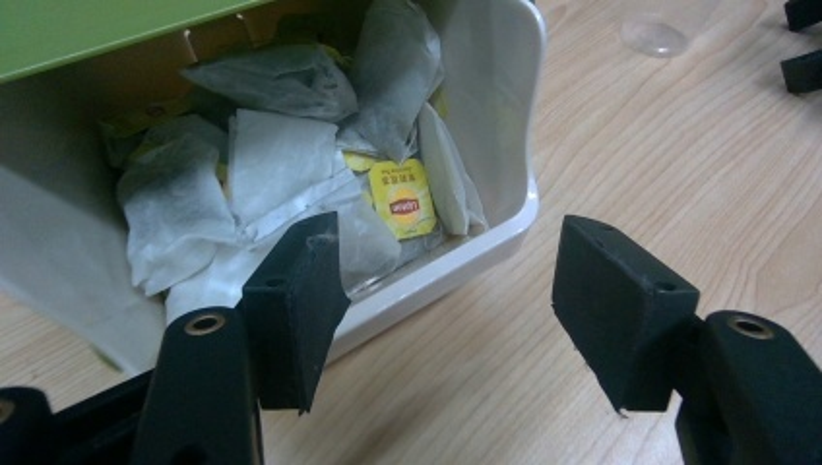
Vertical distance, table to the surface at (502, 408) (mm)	0
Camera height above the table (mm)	180
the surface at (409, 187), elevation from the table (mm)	39
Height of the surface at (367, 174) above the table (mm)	48
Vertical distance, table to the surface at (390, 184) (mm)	43
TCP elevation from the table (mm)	81
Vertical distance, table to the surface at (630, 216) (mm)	0
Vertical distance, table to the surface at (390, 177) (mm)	44
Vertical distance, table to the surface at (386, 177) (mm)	45
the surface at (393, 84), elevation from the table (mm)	74
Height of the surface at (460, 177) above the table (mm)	53
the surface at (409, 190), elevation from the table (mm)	39
